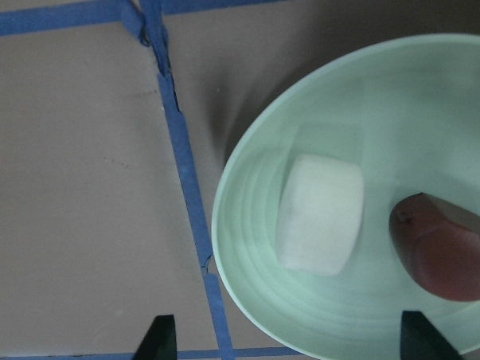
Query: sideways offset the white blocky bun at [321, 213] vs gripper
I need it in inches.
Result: right 0.7
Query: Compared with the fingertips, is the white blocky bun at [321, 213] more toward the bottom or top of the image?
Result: top
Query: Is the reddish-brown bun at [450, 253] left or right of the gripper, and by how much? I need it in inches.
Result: right 3.0
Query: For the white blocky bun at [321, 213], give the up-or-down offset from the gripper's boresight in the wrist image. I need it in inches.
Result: up 1.8
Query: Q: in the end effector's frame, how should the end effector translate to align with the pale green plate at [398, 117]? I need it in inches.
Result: right 2.2, then up 3.6
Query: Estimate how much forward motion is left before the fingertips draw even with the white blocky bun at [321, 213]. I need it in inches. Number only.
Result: 0.5
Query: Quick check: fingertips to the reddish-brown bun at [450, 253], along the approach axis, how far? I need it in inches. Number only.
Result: 0.6
